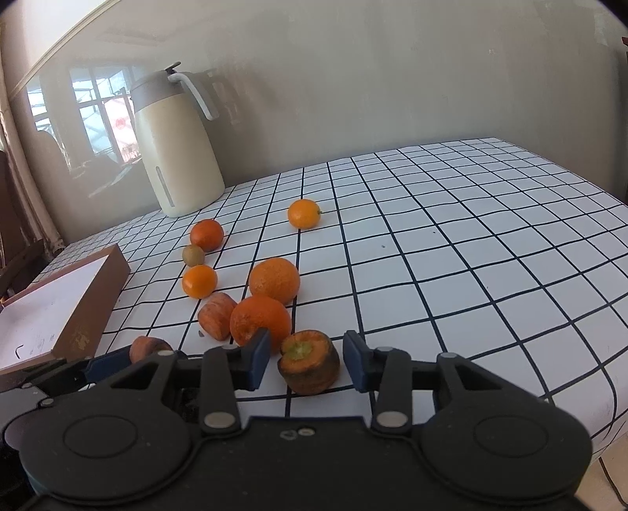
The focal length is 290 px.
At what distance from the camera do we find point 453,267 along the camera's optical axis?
8.33 inches

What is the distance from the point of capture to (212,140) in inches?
21.60

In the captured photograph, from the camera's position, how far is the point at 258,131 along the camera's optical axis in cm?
54.0

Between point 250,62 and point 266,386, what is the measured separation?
1.840ft

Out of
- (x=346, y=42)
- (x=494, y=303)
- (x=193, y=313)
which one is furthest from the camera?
(x=346, y=42)

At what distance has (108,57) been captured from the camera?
0.419m

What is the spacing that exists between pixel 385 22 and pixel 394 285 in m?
0.529

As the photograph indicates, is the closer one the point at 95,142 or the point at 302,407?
the point at 302,407

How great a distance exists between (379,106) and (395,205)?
0.306 metres

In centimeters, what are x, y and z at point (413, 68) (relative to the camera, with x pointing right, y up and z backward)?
(20.7, 39.2, -45.3)

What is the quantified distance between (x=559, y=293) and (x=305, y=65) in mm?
544

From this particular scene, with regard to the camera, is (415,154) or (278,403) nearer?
(278,403)

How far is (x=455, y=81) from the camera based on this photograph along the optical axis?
1.498 ft

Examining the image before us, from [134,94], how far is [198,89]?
12.3cm

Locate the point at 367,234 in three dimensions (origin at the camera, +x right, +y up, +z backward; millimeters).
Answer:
(59, 32, -286)

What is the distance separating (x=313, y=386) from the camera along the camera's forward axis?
0.149 m

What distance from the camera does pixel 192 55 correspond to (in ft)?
1.461

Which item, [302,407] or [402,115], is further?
[402,115]

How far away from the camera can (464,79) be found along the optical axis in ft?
1.478

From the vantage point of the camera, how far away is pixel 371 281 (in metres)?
0.227

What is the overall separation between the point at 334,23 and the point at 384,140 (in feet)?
0.866

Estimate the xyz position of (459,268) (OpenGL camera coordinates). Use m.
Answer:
(0.119, 0.000, -0.210)

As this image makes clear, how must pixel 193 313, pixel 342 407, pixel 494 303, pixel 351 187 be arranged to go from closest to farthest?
1. pixel 342 407
2. pixel 494 303
3. pixel 193 313
4. pixel 351 187
